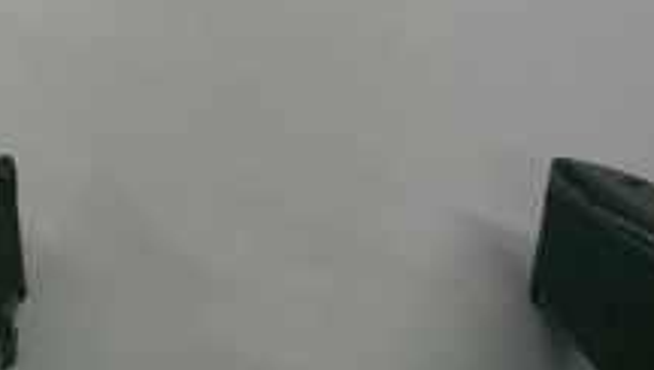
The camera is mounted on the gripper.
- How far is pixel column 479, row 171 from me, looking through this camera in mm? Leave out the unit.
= 123
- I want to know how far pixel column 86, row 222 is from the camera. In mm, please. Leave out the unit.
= 108
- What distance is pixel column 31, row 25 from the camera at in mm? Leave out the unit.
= 122
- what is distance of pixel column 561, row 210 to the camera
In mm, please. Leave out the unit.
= 90
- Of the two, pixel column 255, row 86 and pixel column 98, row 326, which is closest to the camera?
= pixel column 98, row 326
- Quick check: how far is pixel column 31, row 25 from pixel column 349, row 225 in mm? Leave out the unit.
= 73
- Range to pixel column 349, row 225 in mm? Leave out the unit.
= 115
